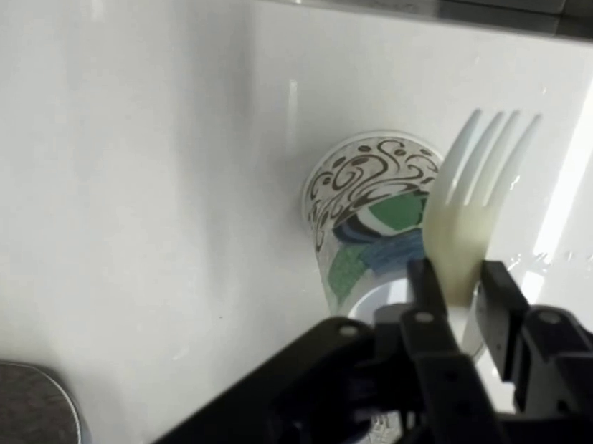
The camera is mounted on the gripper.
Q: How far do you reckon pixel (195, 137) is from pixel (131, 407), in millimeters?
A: 212 mm
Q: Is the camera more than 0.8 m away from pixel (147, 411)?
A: No
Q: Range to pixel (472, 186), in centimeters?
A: 16.8 cm
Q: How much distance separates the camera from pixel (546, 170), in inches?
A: 11.4 in
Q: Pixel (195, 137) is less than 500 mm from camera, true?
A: Yes
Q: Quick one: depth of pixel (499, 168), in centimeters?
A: 16.7 cm
